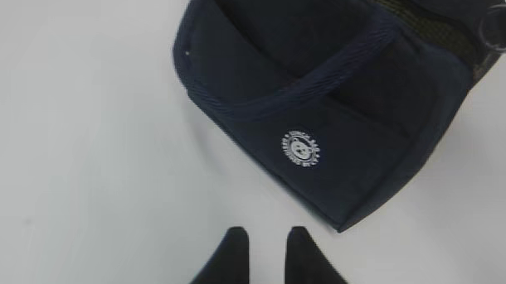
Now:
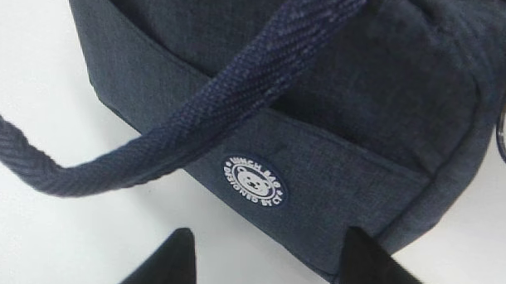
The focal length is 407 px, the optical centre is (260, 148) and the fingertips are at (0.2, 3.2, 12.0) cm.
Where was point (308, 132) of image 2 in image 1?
[345, 112]
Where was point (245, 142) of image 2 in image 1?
[303, 119]
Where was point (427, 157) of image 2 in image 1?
[410, 128]
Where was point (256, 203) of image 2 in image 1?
[299, 165]
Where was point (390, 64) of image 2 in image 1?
[396, 72]
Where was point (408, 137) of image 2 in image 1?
[400, 115]
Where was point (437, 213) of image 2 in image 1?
[414, 166]
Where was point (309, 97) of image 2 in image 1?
[351, 88]
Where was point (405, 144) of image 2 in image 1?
[398, 120]
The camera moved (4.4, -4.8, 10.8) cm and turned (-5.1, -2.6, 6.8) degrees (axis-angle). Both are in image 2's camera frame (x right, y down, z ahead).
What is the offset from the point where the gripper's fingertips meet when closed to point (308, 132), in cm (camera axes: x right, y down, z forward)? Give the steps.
In image 1: (345, 112)
Lens distortion: small
Corrected for the turn = (345, 112) rotated by (5.1, 2.6, -6.8) degrees = (359, 63)
Shift in y = 63 − 132 = -69 px
Pixels from centre = 63 − 148 = -85 px
Depth = (focal length × move down − pixels from centre × move ahead) ÷ shift = (407 × (-4.8) − (-85) × 10.8) ÷ (-69) = (-1953.6 − (-918)) ÷ (-69) = -1035.6 ÷ (-69) = 15.0 cm
Right of the camera = (x − centre x) × depth ÷ focal length = (308 − 260) × 15.0 ÷ 407 = 1.8 cm
Down from the camera = (y − centre y) × depth ÷ focal length = (132 − 148) × 15.0 ÷ 407 = -0.6 cm
Offset = (right, down, depth) − fingertips = (1.8, -0.6, 15.0) − (0.2, 3.2, 12.0) = (1.6, -3.8, 3.0) cm
Between the fingers? no
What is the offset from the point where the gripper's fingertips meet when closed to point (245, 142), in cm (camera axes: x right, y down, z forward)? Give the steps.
In image 1: (303, 119)
Lens distortion: small
Corrected for the turn = (303, 119) rotated by (5.1, 2.6, -6.8) degrees = (316, 76)
Shift in x = 316 − 245 = 71 px
Pixels from centre = 316 − 260 = 56 px
Depth = (focal length × move right − pixels from centre × move ahead) ÷ shift = (407 × 4.4 − 56 × 10.8) ÷ 71 = (1790.8 − 604.8) ÷ 71 = 1186 ÷ 71 = 16.7 cm
Right of the camera = (x − centre x) × depth ÷ focal length = (245 − 260) × 16.7 ÷ 407 = -0.6 cm
Down from the camera = (y − centre y) × depth ÷ focal length = (142 − 148) × 16.7 ÷ 407 = -0.2 cm
Offset = (right, down, depth) − fingertips = (-0.6, -0.2, 16.7) − (0.2, 3.2, 12.0) = (-0.8, -3.4, 4.7) cm
Between the fingers? no
